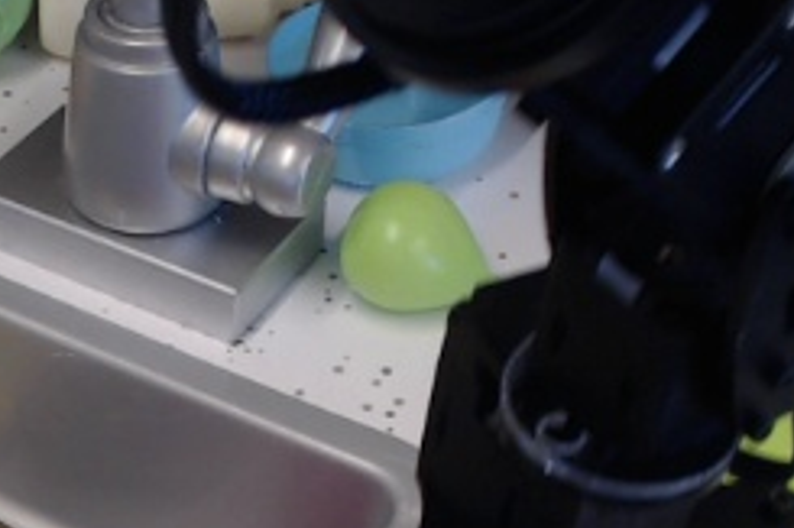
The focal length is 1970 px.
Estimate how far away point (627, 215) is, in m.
0.31
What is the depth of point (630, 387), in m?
0.31
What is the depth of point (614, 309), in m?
0.30
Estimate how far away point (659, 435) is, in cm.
31.1
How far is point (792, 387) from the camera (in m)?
0.31
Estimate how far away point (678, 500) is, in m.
0.32
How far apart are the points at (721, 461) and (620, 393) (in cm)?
2.4
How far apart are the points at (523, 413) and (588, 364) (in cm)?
1.6
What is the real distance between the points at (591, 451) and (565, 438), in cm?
0.5
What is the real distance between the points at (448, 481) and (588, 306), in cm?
6.6
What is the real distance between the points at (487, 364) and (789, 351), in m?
0.06
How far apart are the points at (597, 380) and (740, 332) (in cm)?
3.3
